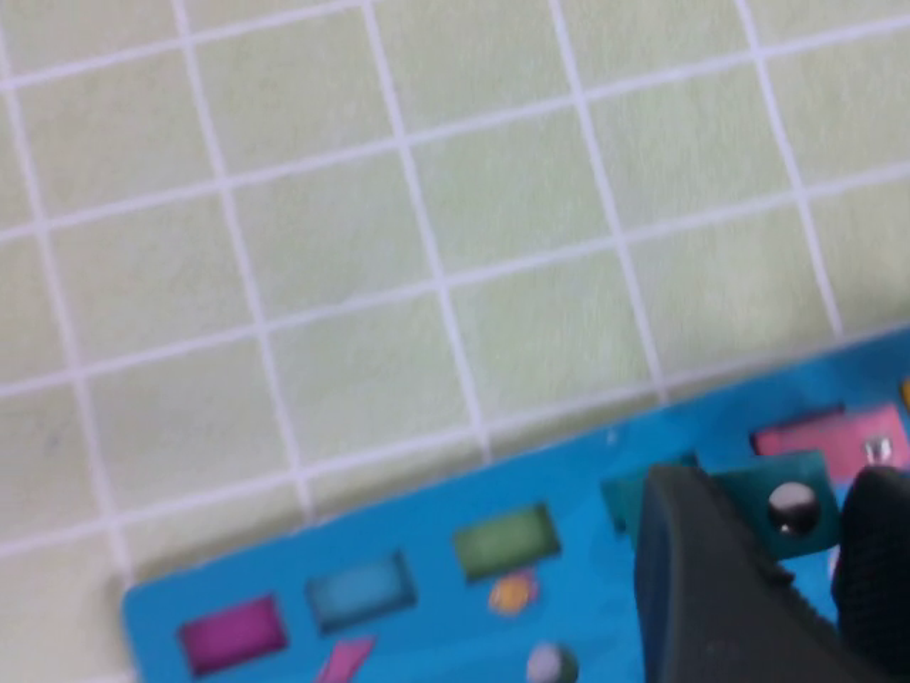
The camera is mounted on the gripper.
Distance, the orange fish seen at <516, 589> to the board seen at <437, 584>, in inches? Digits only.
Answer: 0.8
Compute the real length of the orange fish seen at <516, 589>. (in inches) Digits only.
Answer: 0.5
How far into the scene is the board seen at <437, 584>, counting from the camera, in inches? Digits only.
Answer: 8.4
